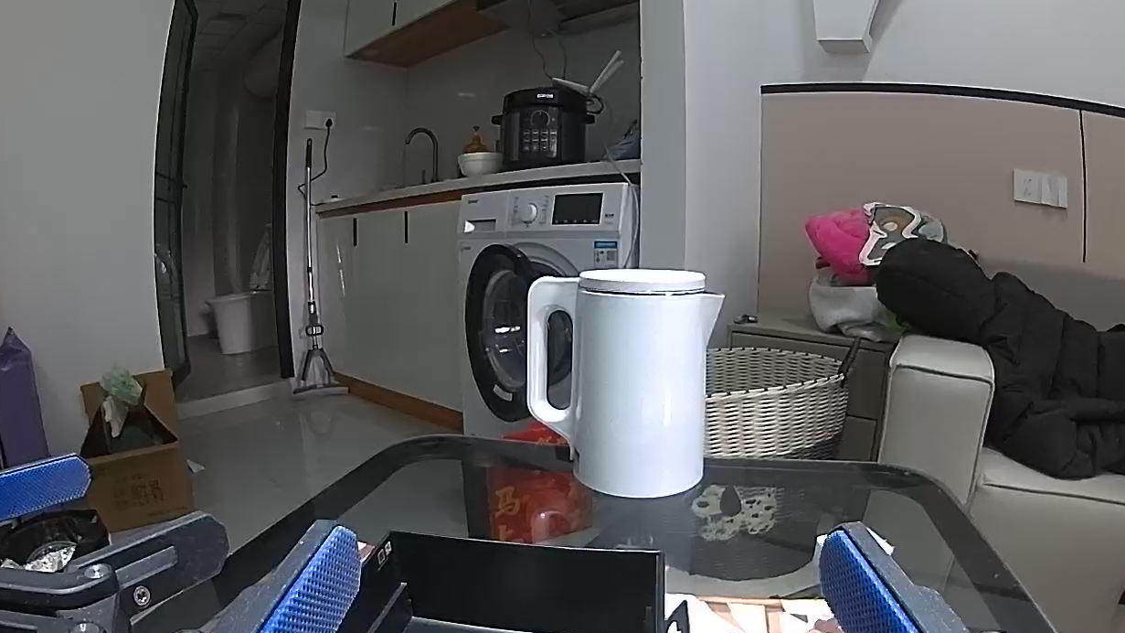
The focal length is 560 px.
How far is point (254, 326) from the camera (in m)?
3.185
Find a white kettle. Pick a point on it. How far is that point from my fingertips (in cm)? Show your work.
Where the fingertips would meet: at (593, 525), depth ≈ 12.9 cm
White kettle: at (632, 423), depth ≈ 55.9 cm
Ahead = object depth - fingertip depth = 55.9 - 12.9 = 43.0 cm
Right of the fingertips ≈ 4.3 cm
Down from the fingertips ≈ 1.7 cm
Total distance = √(ahead² + right² + down²) = √(43.0² + 4.3² + 1.7²) = 43.2 cm
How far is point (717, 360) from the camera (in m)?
1.352
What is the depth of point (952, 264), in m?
0.968
